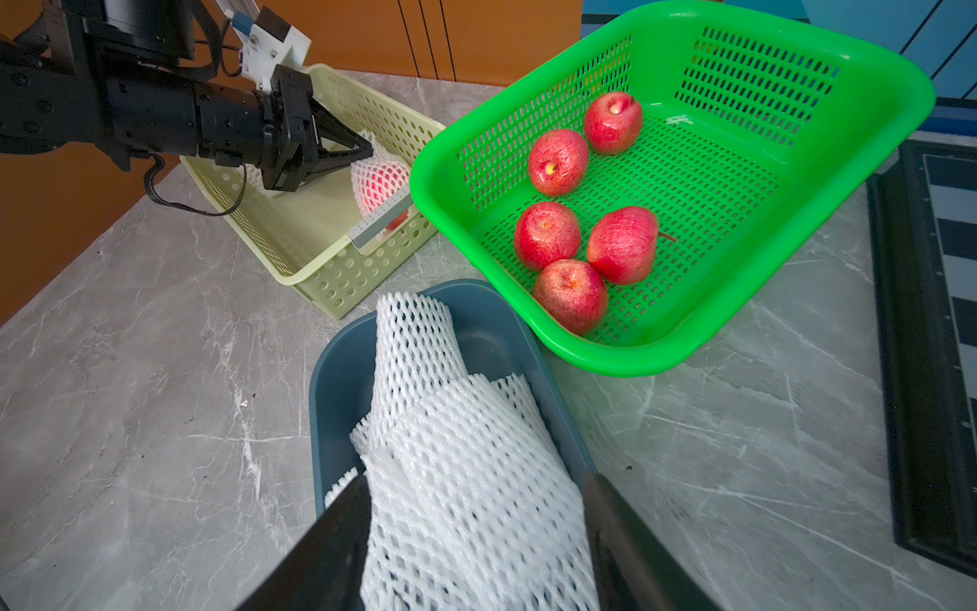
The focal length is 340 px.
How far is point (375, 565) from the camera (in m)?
0.175
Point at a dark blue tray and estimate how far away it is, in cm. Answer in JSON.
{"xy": [496, 340], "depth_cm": 31.3}
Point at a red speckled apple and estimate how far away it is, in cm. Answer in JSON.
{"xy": [615, 113], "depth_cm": 36.6}
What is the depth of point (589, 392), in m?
0.283
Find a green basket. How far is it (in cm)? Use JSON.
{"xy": [802, 103], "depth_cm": 32.9}
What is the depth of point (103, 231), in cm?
50.4
